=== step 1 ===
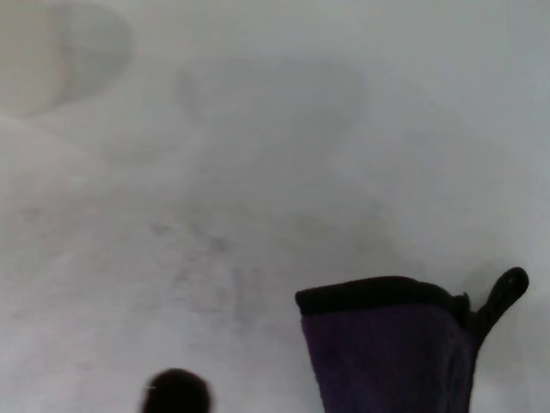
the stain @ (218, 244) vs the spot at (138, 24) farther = The spot at (138, 24).
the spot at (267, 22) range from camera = 13.8 inches.
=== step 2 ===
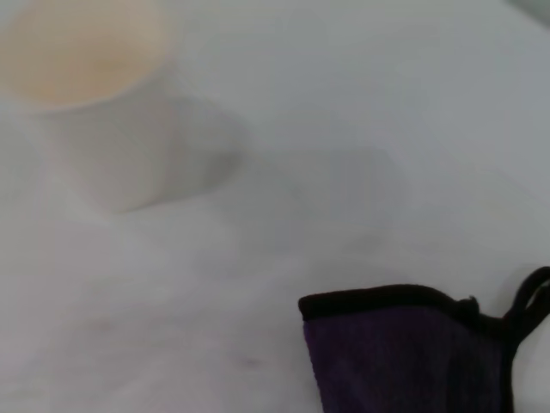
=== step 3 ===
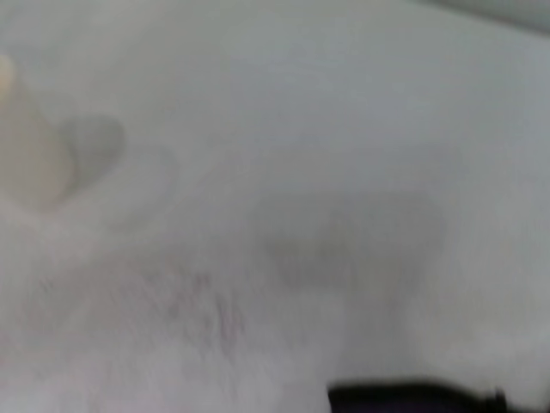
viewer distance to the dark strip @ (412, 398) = 10.1 inches.
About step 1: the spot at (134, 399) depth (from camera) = 10.1 inches.
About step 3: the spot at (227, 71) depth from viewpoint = 16.5 inches.
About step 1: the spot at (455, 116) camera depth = 12.5 inches.
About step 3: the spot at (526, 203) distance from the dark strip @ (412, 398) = 5.1 inches.
